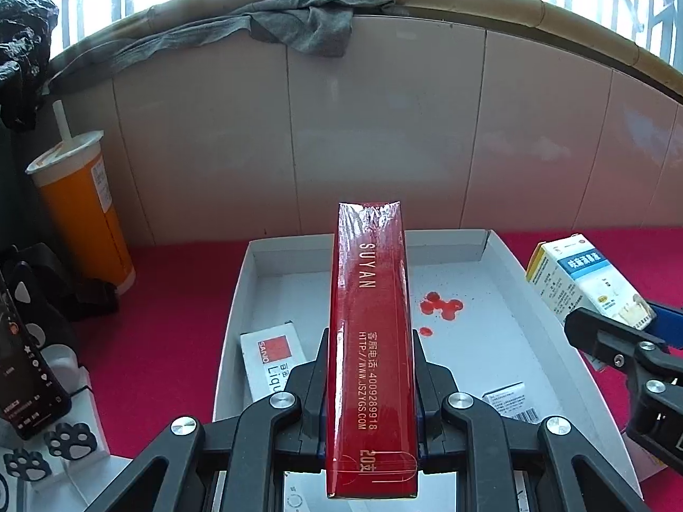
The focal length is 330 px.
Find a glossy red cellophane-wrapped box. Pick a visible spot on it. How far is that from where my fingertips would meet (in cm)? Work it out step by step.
Where the fingertips would meet: pixel (367, 348), depth: about 13.1 cm
Glossy red cellophane-wrapped box: pixel (371, 341), depth: about 7.9 cm
Ahead = object depth - fingertip depth = 7.9 - 13.1 = -5.2 cm
Right of the fingertips: about 0.1 cm
Down from the fingertips: about -1.6 cm
Total distance = sqrt(ahead^2 + right^2 + down^2) = sqrt((-5.2)^2 + 0.1^2 + (-1.6)^2) = 5.4 cm
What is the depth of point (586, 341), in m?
0.119
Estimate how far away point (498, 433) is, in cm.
6.5
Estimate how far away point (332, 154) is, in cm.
32.3
